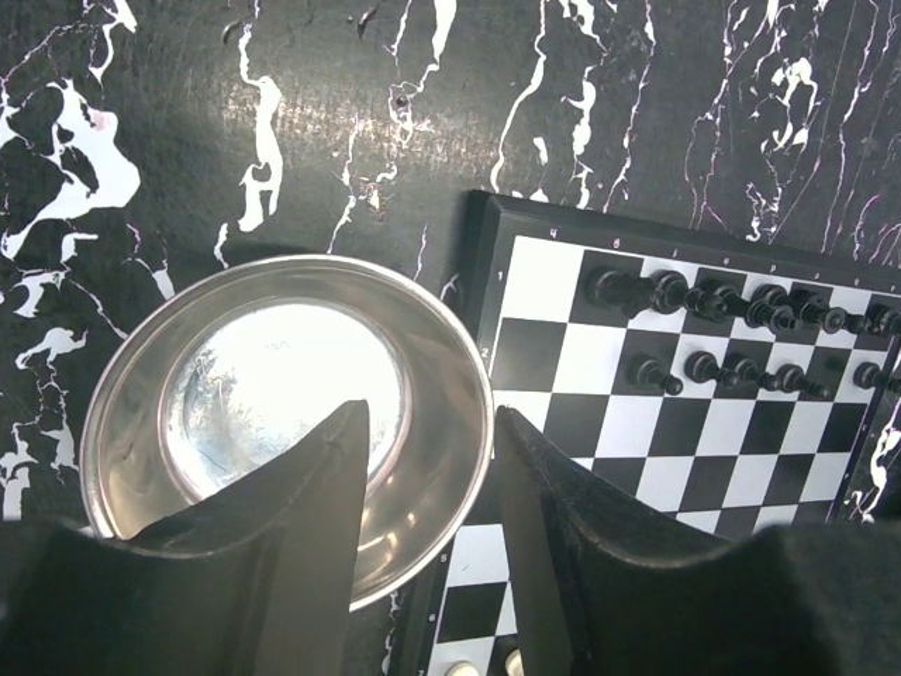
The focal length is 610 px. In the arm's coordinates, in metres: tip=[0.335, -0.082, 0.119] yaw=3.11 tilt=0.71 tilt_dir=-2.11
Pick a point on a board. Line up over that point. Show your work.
Board: pixel (732, 457)
Where the gripper would land: (336, 328)
Error right in the image ≈ 0.208 m
Error up in the image ≈ -0.086 m
Image right, in the arm's axes = (cos(yaw), sin(yaw)) = (cos(3.11), sin(3.11)) = (-1.000, 0.032)
Image up, in the arm's axes = (-sin(yaw), cos(yaw)) = (-0.032, -1.000)
Move = error right × image right + error up × image up = 0.208 × (-1.000, 0.032) + (-0.086) × (-0.032, -1.000) = (-0.205, 0.093) m
Target = tip + move = (0.335, -0.082) + (-0.205, 0.093) = (0.130, 0.011) m
Length of the move = √((-0.205)² + 0.093²) = 0.225 m
Lined up to begin with (within 0.02 m)? 0.225 ≥ 0.02, so no
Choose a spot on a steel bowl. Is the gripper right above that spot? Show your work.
Steel bowl: pixel (301, 334)
Where the gripper would land: (336, 328)
Error right in the image ≈ -0.013 m
Error up in the image ≈ -0.002 m
Image right, in the arm's axes = (cos(yaw), sin(yaw)) = (cos(3.11), sin(3.11)) = (-1.000, 0.032)
Image up, in the arm's axes = (-sin(yaw), cos(yaw)) = (-0.032, -1.000)
Move = error right × image right + error up × image up = -0.013 × (-1.000, 0.032) + (-0.002) × (-0.032, -1.000) = (0.013, 0.002) m
Target = tip + move = (0.335, -0.082) + (0.013, 0.002) = (0.348, -0.080) m
Length of the move = √(0.013² + 0.002²) = 0.013 m
Lined up (within 0.02 m)? 0.013 < 0.02, so yes
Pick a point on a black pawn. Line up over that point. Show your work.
Black pawn: pixel (645, 373)
Where the gripper would land: (336, 328)
Error right in the image ≈ 0.140 m
Error up in the image ≈ -0.031 m
Image right, in the arm's axes = (cos(yaw), sin(yaw)) = (cos(3.11), sin(3.11)) = (-1.000, 0.032)
Image up, in the arm's axes = (-sin(yaw), cos(yaw)) = (-0.032, -1.000)
Move = error right × image right + error up × image up = 0.140 × (-1.000, 0.032) + (-0.031) × (-0.032, -1.000) = (-0.139, 0.035) m
Target = tip + move = (0.335, -0.082) + (-0.139, 0.035) = (0.196, -0.047) m
Length of the move = √((-0.139)² + 0.035²) = 0.143 m
Lined up to begin with (within 0.02 m)? 0.143 ≥ 0.02, so no
